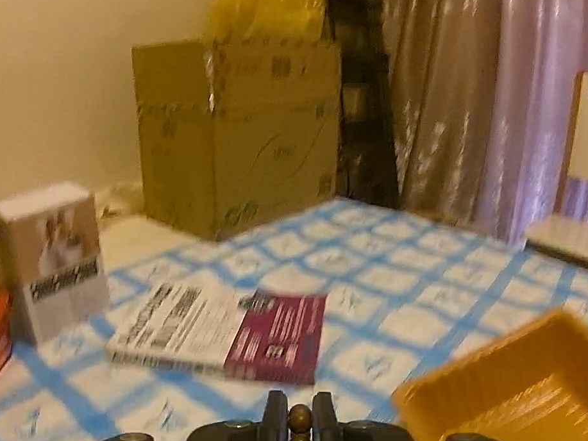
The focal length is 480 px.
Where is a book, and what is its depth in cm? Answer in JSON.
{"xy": [242, 334], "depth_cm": 58.3}
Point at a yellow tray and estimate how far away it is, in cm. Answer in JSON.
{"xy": [551, 389], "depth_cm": 44.9}
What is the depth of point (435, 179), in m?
1.868
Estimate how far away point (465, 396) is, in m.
0.447
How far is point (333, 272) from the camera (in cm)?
80.3
